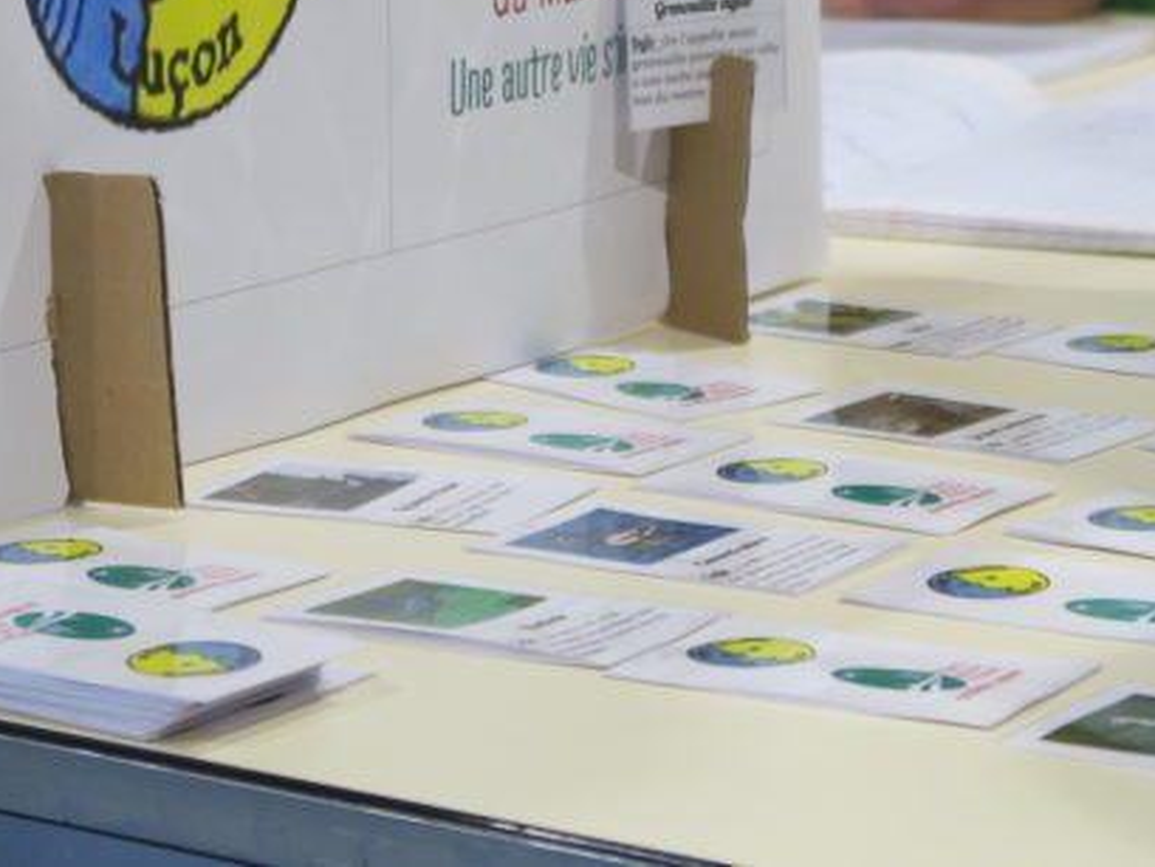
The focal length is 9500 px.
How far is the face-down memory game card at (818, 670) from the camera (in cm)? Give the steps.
Edge pixels: (610, 670), (1084, 670)
True size ≈ 10.2 cm
Apparent size = 1084 - 610 = 474 px
Distance = focal length · true size / apparent size = 9500 · 10.2 / 474 = 204.4 cm
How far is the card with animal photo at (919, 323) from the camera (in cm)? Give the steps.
Edge pixels: (753, 311), (1017, 341)
True size ≈ 6.5 cm
Apparent size = √((1017 - 753)² + (341 - 311)²) = 266 px
Distance = focal length · true size / apparent size = 9500 · 6.5 / 266 = 232.1 cm
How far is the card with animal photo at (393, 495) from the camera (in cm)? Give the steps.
Edge pixels: (194, 505), (588, 490)
True size ≈ 9.0 cm
Apparent size = √((588 - 194)² + (505 - 490)²) = 394 px
Distance = focal length · true size / apparent size = 9500 · 9.0 / 394 = 217.0 cm
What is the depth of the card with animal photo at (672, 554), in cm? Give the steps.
Edge pixels: (499, 549), (893, 544)
True size ≈ 8.8 cm
Apparent size = √((893 - 499)² + (549 - 544)²) = 394 px
Distance = focal length · true size / apparent size = 9500 · 8.8 / 394 = 212.2 cm
